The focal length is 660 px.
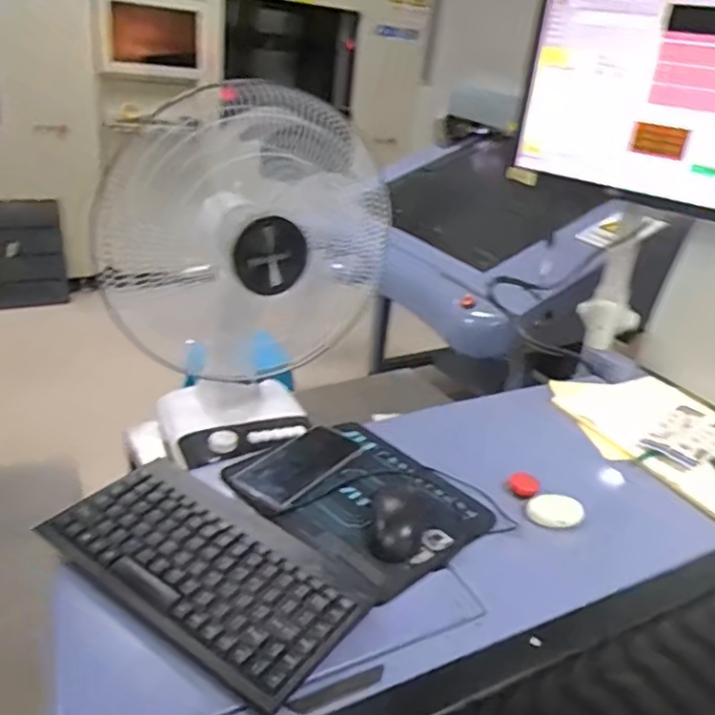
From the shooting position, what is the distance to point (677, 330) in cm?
98.7

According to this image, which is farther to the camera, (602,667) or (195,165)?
(195,165)

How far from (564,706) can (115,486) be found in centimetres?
46.6

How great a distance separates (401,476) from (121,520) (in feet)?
1.04

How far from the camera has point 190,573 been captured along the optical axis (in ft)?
1.92

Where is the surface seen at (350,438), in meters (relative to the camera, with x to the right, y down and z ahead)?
(-0.009, 0.103, 0.839)

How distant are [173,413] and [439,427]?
2.003 feet

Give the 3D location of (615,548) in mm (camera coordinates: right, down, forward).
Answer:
(285, 212, 715)

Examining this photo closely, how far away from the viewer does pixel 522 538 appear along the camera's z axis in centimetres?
71.8

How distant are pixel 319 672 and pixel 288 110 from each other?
80.7 cm

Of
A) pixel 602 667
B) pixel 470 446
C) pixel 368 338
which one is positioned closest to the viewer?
pixel 602 667

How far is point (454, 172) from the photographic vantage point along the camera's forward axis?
2249 mm

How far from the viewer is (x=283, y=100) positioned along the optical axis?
103.0cm

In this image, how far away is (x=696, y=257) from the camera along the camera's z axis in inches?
38.26

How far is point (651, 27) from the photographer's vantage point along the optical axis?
3.011ft

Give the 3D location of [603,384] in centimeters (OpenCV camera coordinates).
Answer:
(40.6, 4.5, 106.6)

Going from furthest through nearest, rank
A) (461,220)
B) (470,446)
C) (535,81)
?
(461,220)
(535,81)
(470,446)

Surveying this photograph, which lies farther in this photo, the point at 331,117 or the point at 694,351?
the point at 331,117

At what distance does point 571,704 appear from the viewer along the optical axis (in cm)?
53.9

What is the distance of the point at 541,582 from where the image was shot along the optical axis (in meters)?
0.66

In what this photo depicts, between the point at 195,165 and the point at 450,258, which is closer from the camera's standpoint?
the point at 195,165

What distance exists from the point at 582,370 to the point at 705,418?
22.0 cm

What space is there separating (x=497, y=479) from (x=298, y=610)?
0.38m
